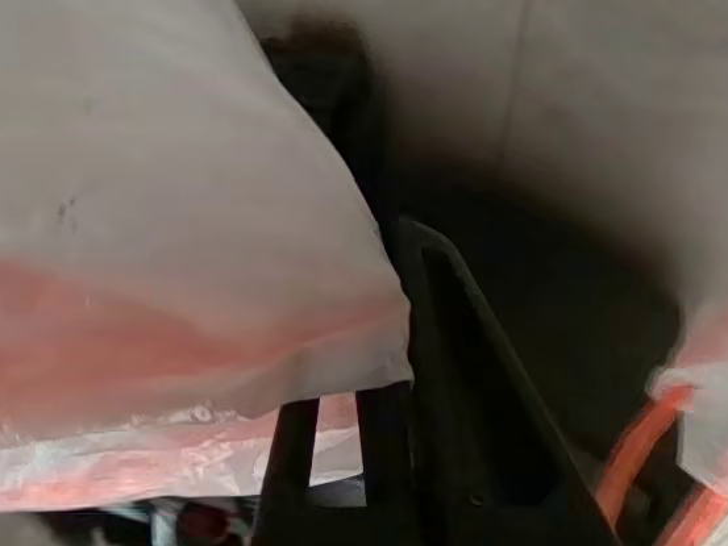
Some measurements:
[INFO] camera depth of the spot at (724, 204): 50 centimeters
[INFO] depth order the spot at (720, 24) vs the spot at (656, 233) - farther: The spot at (656, 233)
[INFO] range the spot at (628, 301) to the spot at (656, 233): 5 centimeters
